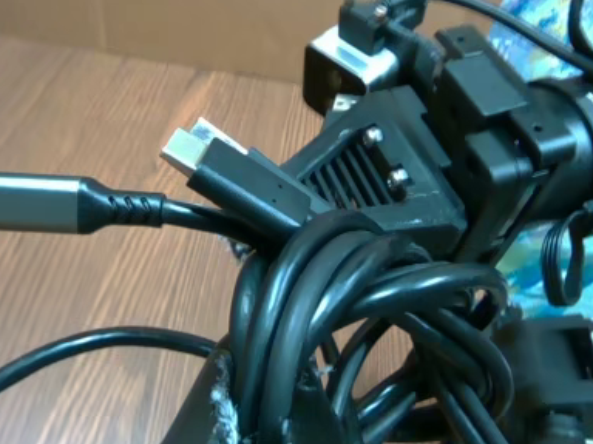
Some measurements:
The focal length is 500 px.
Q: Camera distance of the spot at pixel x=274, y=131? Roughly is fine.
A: Around 75 cm.
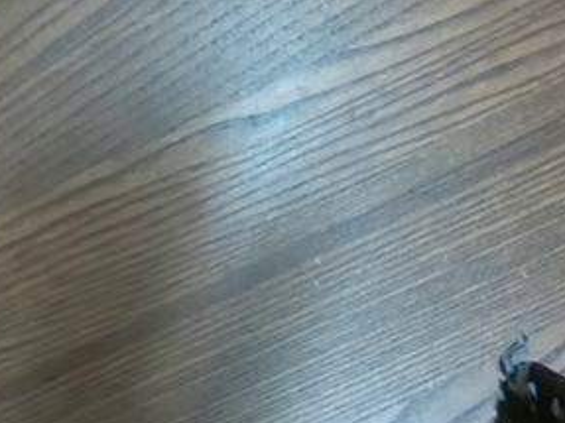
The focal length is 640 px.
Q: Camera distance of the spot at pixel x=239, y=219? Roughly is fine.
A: Around 30 cm.
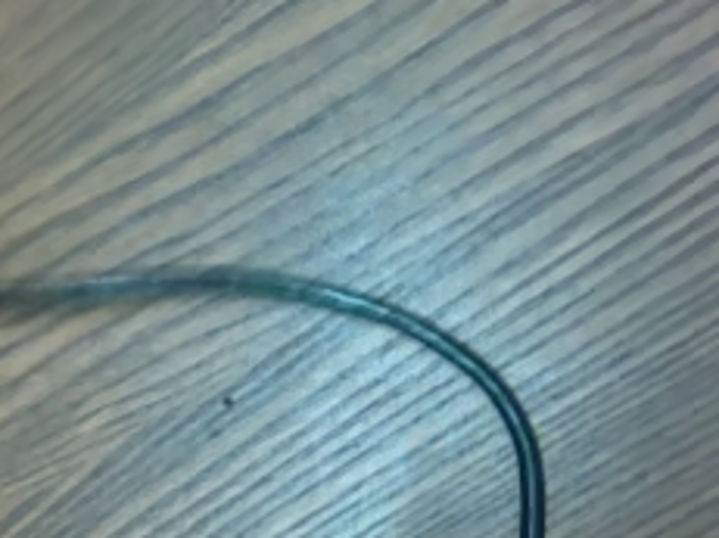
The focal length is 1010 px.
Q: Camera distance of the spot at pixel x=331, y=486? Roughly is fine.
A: Around 23 cm.
